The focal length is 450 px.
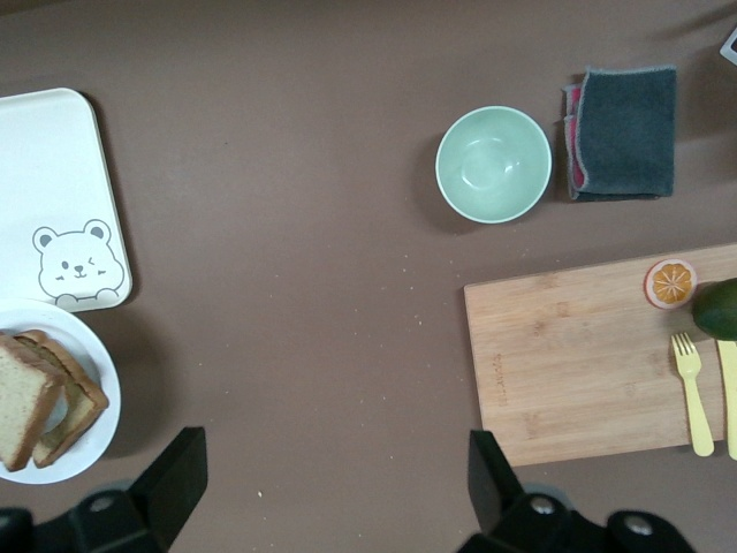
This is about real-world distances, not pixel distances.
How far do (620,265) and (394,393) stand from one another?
0.309m

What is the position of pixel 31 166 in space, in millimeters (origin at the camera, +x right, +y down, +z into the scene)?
(-422, -139, 548)

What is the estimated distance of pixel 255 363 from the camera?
574 millimetres

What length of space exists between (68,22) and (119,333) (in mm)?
379

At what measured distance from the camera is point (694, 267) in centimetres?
50.5

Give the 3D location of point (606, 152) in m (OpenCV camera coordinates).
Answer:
(0.258, -0.138, 0.486)

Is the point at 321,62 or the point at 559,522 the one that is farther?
the point at 321,62

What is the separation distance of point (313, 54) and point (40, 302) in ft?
1.412

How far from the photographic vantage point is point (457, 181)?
50.2cm

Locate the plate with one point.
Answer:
(97, 369)

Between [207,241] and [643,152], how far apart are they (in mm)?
515

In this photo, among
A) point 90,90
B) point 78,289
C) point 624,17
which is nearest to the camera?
point 624,17

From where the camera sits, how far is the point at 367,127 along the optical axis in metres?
0.518

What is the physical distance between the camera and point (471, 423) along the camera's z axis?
56.6 centimetres

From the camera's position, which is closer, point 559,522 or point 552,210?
point 559,522

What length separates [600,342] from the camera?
1.729 feet

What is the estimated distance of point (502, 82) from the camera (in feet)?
1.644

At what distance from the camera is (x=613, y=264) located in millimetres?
512
